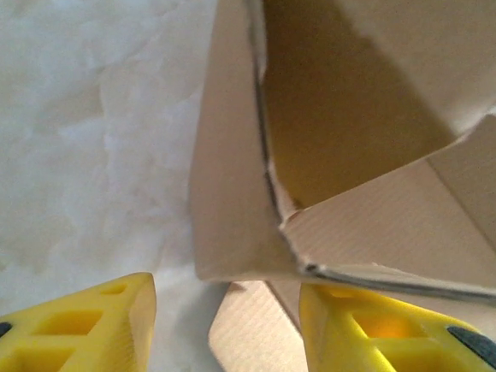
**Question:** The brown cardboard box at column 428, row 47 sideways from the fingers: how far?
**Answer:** 1.3 inches right or so.

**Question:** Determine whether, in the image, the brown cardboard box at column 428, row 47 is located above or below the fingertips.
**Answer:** The brown cardboard box at column 428, row 47 appears above the fingertips in the image.

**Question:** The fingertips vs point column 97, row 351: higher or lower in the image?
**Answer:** The fingertips are higher in the image.

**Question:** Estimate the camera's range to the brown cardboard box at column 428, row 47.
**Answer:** 2.1 inches.

